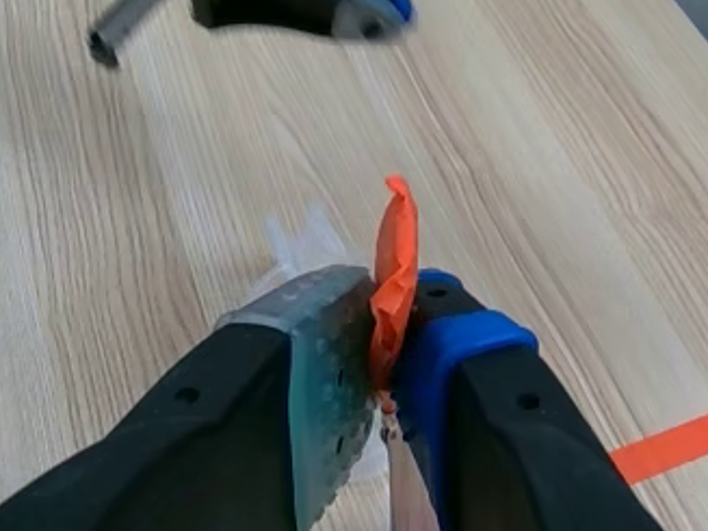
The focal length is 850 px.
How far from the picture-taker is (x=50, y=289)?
493 millimetres

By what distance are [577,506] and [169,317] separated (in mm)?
429

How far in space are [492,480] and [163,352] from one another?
0.403 metres

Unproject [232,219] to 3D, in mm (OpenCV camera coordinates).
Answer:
(-71, -27, 519)

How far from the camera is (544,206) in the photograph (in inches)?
20.67

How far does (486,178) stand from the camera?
0.537 meters

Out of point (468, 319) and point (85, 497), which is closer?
point (85, 497)

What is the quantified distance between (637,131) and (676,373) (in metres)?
0.183

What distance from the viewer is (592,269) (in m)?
0.500

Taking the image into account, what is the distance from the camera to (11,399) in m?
0.457

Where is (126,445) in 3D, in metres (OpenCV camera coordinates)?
(-0.021, 0.017, 0.082)

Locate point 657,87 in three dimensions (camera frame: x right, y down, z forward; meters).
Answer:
(0.215, -0.127, 0.583)

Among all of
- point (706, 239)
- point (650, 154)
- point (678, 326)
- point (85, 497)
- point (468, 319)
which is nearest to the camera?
point (85, 497)

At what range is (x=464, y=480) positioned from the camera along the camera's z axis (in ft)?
0.330

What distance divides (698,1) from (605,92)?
407 millimetres

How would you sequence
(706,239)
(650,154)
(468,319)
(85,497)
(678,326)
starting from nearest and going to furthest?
(85,497) → (468,319) → (678,326) → (706,239) → (650,154)

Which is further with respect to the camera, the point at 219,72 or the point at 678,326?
the point at 219,72

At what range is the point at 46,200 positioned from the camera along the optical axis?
0.527 m

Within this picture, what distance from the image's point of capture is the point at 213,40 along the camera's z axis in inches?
23.71

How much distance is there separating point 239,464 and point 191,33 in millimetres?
553

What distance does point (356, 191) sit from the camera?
53.1cm

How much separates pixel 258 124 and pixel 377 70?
93mm

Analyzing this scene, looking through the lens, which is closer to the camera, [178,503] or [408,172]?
[178,503]
